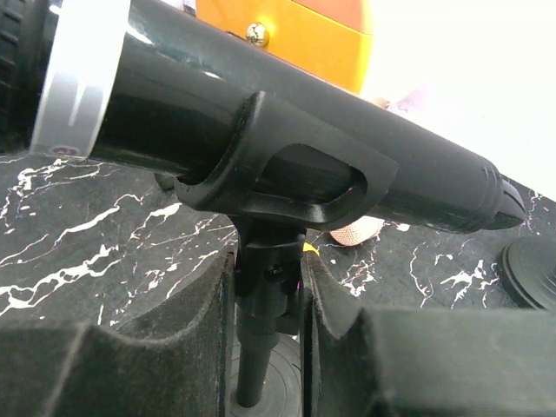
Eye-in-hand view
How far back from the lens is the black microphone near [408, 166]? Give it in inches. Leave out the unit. 4.0
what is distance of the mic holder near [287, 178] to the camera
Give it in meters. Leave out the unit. 0.089
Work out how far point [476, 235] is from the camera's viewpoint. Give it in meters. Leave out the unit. 0.407
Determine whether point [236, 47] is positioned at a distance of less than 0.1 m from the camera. yes
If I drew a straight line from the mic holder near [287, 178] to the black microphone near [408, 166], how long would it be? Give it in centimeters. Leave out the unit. 3.6
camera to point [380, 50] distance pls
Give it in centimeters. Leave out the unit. 31.6
